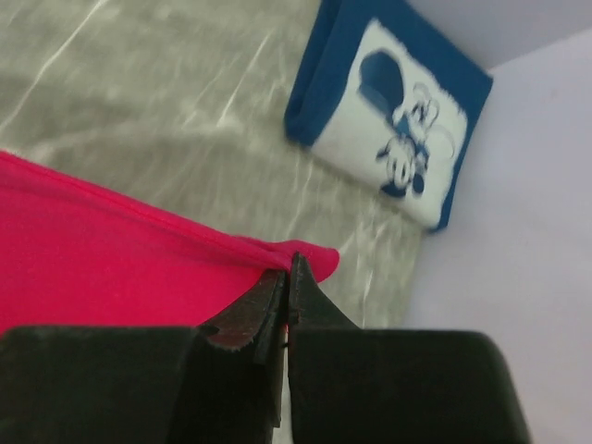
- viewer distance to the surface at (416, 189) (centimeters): 37
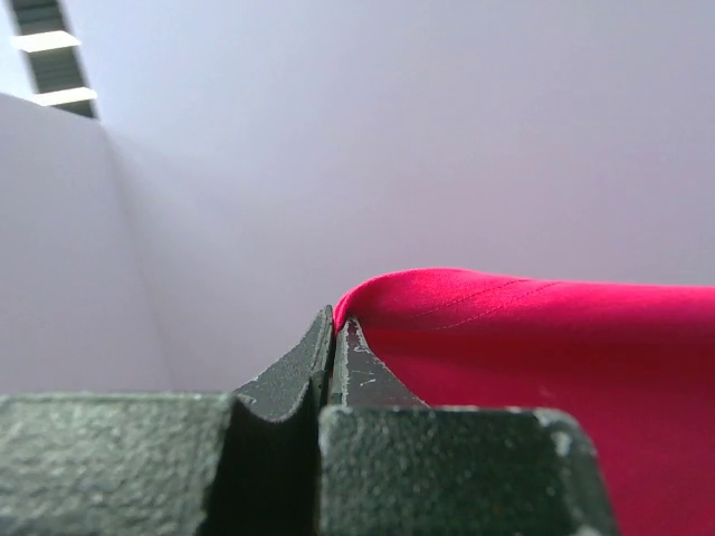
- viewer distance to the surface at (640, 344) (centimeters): 14
